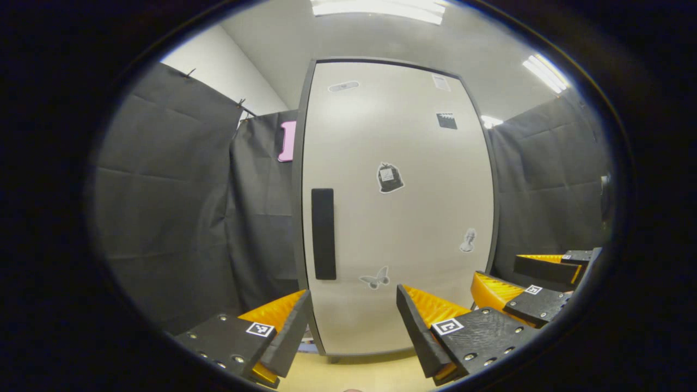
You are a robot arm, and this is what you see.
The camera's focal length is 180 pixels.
The estimated depth of point [418, 111] from the camera is 29 centimetres.
In the real scene, the tall beige cabinet door located at [397, 218] and point [385, 134] are separated by 17 centimetres, point to point.
The camera is separated from point [217, 184] by 88 centimetres.
The tall beige cabinet door located at [397, 218] appears at a camera distance of 28 centimetres.
In this image, the depth of point [222, 172] is roughly 93 centimetres.
The estimated depth of point [356, 182] from the camera is 28 centimetres.
distance from point [418, 111] to point [305, 115] is roughly 23 centimetres
